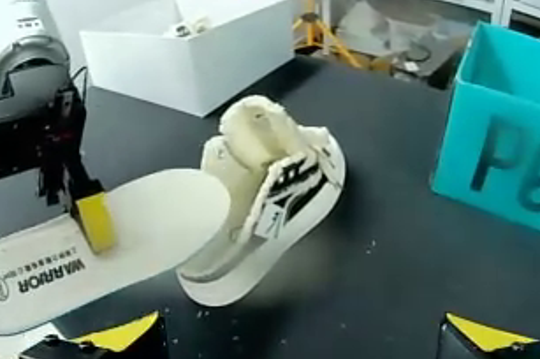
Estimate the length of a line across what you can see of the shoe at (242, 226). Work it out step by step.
True span ~ 19.3 cm
Edges: (203, 303), (296, 124)
Span in pixels = sqrt((296 - 203)**2 + (303 - 124)**2) = 202 px
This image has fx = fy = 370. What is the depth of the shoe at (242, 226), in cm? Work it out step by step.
Depth = focal length * true span / span in pixels = 370 * 19.3 / 202 = 35.4 cm
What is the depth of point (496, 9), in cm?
181.5
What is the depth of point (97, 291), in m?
0.213
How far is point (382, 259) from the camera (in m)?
0.377
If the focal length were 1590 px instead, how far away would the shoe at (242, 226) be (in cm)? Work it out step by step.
Depth = focal length * true span / span in pixels = 1590 * 19.3 / 202 = 151.9 cm
